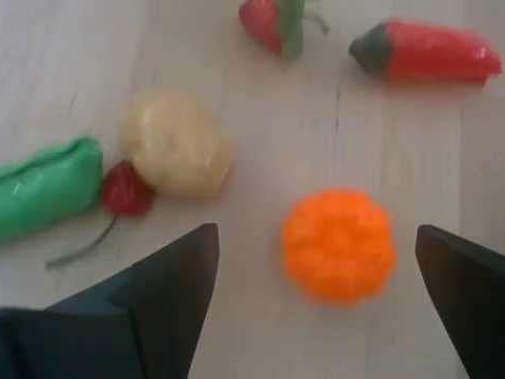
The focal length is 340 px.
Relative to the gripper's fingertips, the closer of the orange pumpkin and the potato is the orange pumpkin.
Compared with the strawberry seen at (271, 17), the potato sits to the left in the photo.
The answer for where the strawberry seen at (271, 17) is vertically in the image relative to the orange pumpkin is up.
